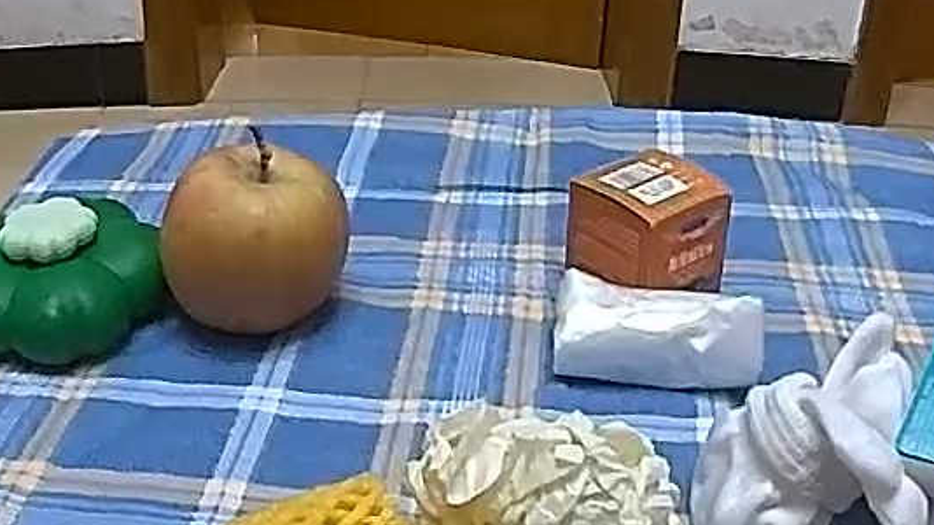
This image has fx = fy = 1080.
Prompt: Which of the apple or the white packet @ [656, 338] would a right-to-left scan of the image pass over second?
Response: the apple

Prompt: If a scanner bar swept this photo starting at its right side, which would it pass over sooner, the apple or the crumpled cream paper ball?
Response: the crumpled cream paper ball

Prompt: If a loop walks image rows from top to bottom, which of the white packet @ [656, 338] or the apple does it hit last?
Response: the white packet

